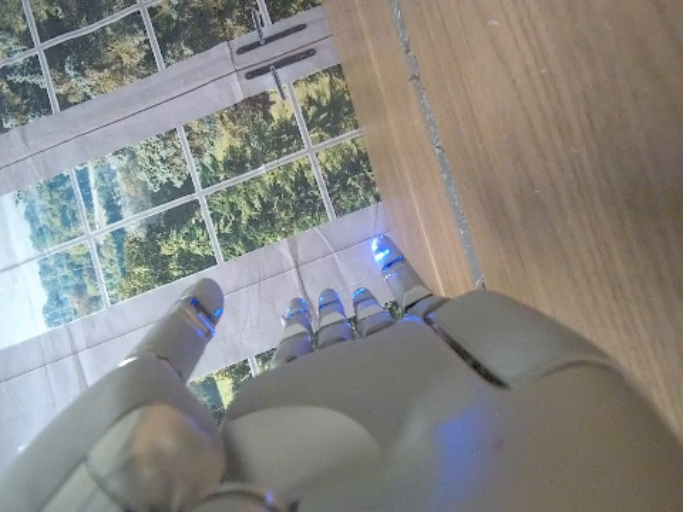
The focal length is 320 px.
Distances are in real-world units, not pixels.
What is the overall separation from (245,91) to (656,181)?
549 mm

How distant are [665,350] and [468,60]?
16.5 cm

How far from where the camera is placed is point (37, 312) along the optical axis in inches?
19.22

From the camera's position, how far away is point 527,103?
16.5 cm

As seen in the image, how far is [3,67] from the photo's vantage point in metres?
0.53

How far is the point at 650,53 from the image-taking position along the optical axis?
0.11m

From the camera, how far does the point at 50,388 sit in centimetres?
47.7

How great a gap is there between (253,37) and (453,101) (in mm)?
458

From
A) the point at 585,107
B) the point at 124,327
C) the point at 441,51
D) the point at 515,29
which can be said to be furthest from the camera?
the point at 124,327

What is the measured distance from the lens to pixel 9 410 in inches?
18.53

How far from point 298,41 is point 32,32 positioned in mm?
473

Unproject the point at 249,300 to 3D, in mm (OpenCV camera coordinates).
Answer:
(-151, 67, 507)

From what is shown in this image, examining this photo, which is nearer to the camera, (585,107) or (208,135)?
(585,107)

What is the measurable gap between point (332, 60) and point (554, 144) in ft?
1.57

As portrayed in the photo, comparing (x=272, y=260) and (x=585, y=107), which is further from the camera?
(x=272, y=260)

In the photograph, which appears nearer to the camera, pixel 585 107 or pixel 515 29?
pixel 585 107

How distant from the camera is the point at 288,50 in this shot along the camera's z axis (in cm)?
54.2

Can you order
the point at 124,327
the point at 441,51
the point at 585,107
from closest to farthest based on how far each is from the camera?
the point at 585,107 → the point at 441,51 → the point at 124,327

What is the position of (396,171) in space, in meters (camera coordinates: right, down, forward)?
(0.066, -0.096, 0.401)

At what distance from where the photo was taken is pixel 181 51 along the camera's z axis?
538 mm

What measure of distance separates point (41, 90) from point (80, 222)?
0.23 meters

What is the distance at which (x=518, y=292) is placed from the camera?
21.9 centimetres

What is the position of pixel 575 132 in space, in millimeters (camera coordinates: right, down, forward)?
(99, -48, 143)
